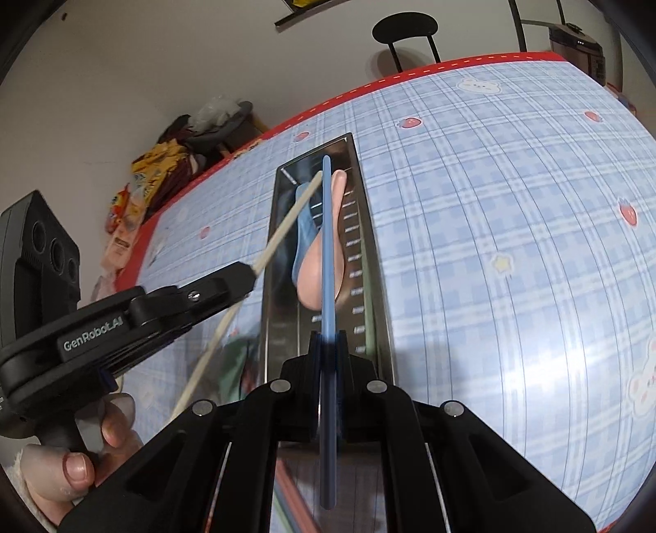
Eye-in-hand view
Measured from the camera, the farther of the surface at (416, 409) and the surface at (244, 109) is the surface at (244, 109).
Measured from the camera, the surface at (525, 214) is 6.0 inches away.
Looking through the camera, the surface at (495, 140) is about 7.4 inches away.
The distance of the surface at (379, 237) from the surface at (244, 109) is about 39.2 inches.
